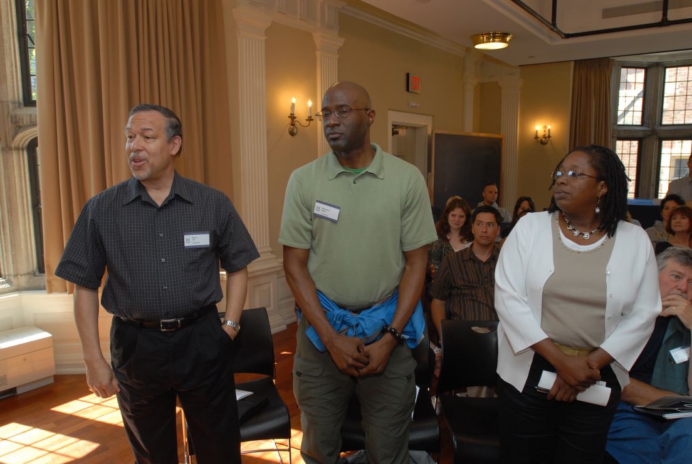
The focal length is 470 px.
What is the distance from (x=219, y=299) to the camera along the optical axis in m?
1.80

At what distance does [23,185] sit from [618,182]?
411 centimetres

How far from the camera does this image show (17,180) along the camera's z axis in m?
3.70

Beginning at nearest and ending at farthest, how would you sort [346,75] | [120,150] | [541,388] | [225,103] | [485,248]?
1. [541,388]
2. [485,248]
3. [120,150]
4. [225,103]
5. [346,75]

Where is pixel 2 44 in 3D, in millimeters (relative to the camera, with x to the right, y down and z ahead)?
(-2641, -1440, 3590)

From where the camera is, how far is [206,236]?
67.6 inches

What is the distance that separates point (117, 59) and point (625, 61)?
10084 mm

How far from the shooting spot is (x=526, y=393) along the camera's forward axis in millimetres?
1606

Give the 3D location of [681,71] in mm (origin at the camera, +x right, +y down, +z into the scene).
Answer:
(7008, -3370, 9773)

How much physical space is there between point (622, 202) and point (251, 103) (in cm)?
347

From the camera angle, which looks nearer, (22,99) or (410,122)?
(22,99)

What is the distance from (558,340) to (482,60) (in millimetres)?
7735

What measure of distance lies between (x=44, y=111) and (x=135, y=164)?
2307 millimetres

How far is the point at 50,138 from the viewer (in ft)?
11.1

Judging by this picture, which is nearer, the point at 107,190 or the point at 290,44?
the point at 107,190

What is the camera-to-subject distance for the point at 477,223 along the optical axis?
2.92 meters

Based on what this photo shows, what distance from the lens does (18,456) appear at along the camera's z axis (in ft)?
8.41

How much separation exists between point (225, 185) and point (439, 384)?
8.94ft

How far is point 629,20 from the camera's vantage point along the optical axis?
525 centimetres

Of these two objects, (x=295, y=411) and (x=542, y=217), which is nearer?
(x=542, y=217)

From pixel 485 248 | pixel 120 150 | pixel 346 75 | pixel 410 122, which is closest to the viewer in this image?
pixel 485 248

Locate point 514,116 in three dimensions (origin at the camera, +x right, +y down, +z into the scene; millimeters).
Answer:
(3028, -2078, 8375)

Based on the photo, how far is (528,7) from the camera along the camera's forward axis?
501 cm
